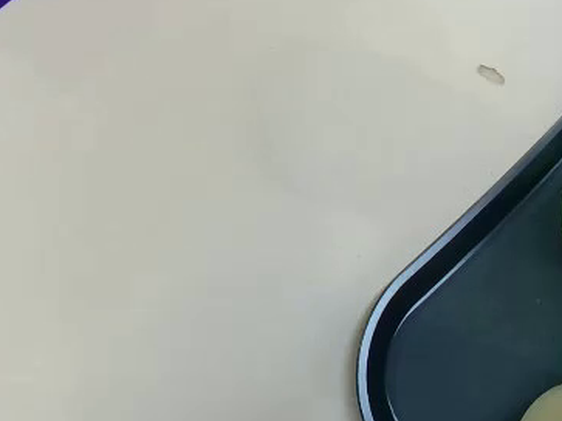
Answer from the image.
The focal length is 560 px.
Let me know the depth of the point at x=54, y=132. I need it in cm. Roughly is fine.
26
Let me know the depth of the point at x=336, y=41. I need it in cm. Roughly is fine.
28
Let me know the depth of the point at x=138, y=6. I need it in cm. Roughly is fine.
29
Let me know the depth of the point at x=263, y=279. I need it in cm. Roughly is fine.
24
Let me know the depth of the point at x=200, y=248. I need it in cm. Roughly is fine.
25
